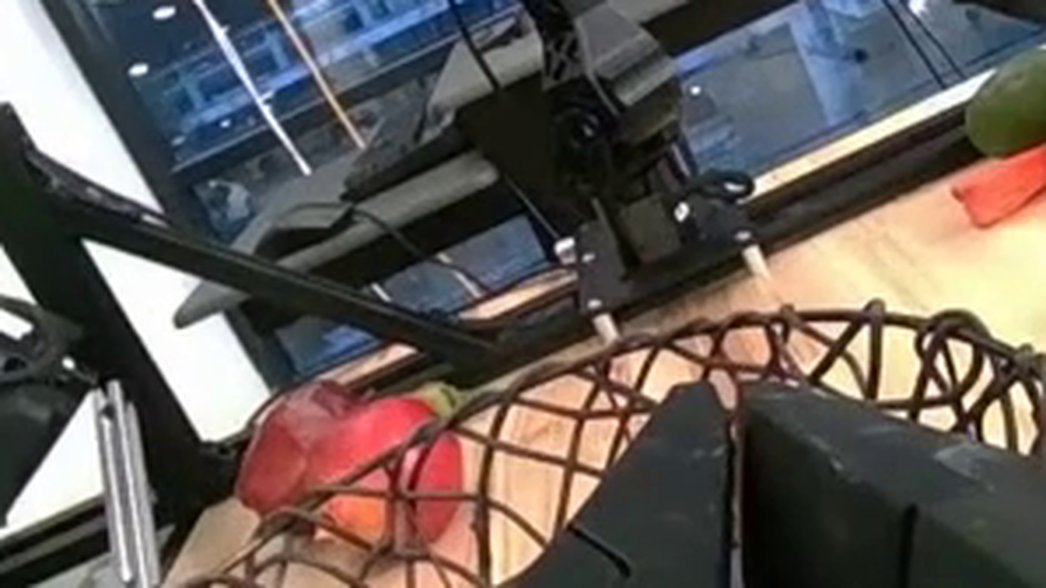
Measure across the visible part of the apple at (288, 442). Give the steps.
Real span ≈ 7.9 cm
Edges: (248, 506), (326, 382)
Span in pixels = sqrt((326 - 248)^2 + (506 - 382)^2) = 146 px
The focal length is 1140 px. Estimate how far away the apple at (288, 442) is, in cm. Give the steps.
Distance = focal length * real span / span in pixels = 1140 * 7.9 / 146 = 61.7 cm
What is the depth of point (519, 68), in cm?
109.4
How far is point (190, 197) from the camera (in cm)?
378.4
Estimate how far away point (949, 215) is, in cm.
67.0
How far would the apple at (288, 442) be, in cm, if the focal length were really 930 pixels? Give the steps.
Distance = focal length * real span / span in pixels = 930 * 7.9 / 146 = 50.3 cm
